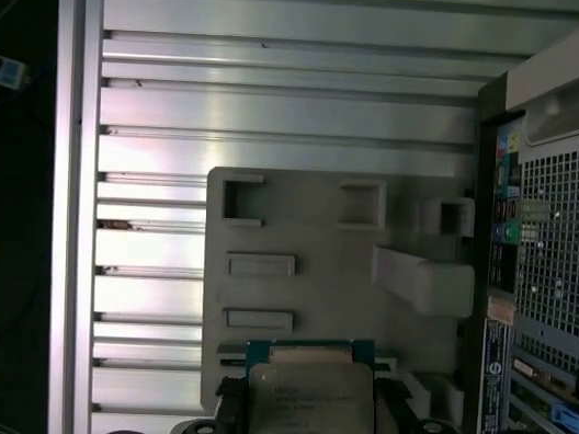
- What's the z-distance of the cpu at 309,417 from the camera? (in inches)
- About 5.5 in from the camera.
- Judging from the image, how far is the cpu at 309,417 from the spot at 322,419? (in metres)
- Looks like 0.004 m.
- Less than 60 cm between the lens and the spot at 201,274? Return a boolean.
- True
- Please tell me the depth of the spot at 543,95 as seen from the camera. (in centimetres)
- Roughly 28.1 cm.
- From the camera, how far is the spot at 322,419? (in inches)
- 5.5 in or so.
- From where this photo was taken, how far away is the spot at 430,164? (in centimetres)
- Its depth is about 37.3 cm.
